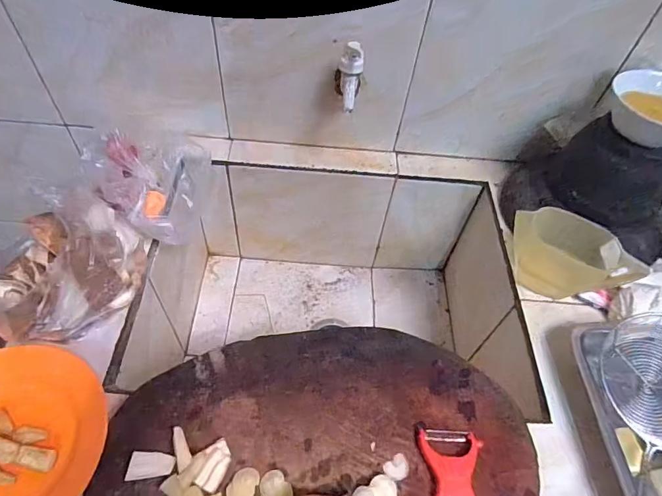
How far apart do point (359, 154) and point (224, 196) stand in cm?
26.5

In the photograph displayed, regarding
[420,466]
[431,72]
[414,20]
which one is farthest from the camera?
[431,72]

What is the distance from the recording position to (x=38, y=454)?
16.55 inches

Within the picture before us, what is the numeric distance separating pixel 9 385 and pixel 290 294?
517 mm

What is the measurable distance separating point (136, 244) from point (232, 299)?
1.175ft

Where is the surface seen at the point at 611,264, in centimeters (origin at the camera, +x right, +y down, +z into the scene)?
(37.3, 2.2, 57.5)

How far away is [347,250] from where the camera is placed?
0.934 metres

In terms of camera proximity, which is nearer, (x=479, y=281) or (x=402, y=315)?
(x=479, y=281)

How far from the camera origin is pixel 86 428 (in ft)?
1.443

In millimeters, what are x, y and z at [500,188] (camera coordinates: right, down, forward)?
(289, -102, 732)

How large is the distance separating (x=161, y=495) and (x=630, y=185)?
2.244ft

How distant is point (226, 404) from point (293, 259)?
49.4 centimetres

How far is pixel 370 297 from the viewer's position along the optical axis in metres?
0.909

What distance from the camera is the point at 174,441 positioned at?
16.54 inches

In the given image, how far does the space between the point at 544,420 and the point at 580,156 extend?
0.373 metres

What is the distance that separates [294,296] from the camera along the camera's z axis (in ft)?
2.929

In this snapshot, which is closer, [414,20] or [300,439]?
[300,439]

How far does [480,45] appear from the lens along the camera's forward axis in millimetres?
610

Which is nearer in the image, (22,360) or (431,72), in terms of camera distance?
(22,360)

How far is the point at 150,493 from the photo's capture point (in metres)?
0.397

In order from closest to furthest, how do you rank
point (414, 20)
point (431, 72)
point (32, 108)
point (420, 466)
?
point (420, 466), point (414, 20), point (431, 72), point (32, 108)

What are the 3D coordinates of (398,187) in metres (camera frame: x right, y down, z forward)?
(0.121, -0.110, 0.770)

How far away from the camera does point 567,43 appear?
2.001 ft
